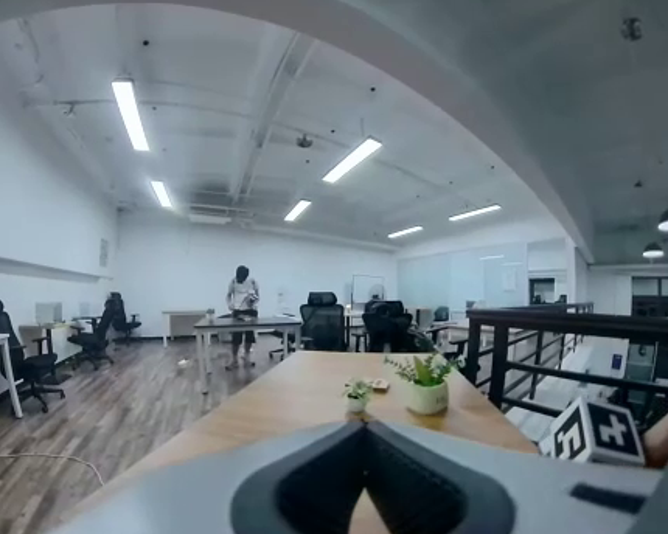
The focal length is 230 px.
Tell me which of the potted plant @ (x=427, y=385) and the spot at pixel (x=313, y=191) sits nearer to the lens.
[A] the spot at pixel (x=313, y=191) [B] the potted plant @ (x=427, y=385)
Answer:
B
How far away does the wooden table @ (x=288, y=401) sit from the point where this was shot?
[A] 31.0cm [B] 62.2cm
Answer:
B
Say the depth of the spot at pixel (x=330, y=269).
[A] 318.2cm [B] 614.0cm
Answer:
B
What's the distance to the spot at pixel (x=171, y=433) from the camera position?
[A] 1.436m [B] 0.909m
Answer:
A
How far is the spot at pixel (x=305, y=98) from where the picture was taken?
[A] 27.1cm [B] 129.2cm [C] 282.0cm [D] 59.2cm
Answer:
C
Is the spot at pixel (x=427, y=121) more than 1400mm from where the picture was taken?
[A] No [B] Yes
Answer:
B
